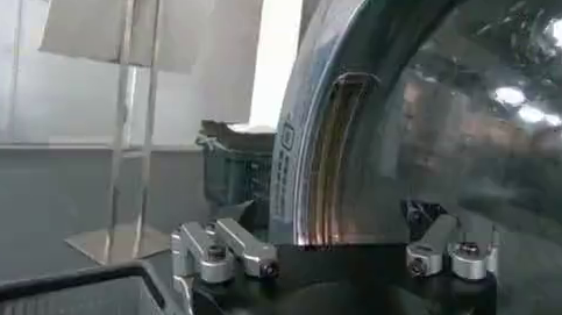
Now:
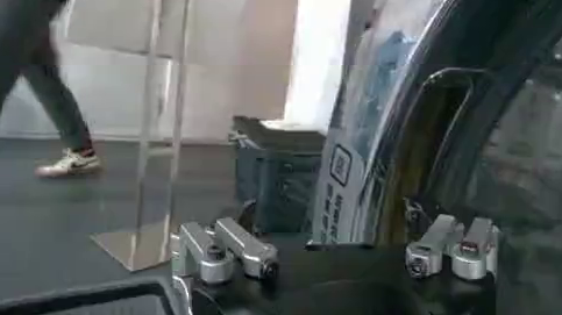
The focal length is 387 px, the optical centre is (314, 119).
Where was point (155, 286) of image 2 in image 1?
[138, 269]
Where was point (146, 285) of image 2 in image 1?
[128, 268]
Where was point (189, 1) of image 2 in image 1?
[159, 12]
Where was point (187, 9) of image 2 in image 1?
[158, 20]
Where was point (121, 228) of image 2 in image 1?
[97, 229]
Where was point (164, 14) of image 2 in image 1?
[135, 24]
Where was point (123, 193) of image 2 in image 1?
[94, 198]
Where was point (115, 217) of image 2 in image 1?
[88, 221]
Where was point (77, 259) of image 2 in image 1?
[53, 259]
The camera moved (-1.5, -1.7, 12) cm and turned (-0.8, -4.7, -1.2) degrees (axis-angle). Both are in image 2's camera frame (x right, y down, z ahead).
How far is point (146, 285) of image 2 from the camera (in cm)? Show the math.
In image 1: (128, 268)
Lens distortion: small
Corrected for the turn = (128, 268) rotated by (0.8, 4.7, 1.2) degrees = (164, 253)
Shift in y = 253 - 285 = -32 px
Pixels from centre = 253 - 119 = 134 px
Depth = (focal length * move down - pixels from centre * move ahead) / shift = (387 * (-1.7) - 134 * 12) / (-32) = (-657.9 - 1608) / (-32) = -2265.9 / (-32) = 70.8 cm
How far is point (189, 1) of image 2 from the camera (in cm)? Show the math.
In image 1: (159, 12)
Lens distortion: small
Corrected for the turn = (159, 12) rotated by (0.8, 4.7, 1.2) degrees = (196, 6)
Shift in x = 196 - 189 = 7 px, too small to triangulate
Estimated depth ~ 125.4 cm
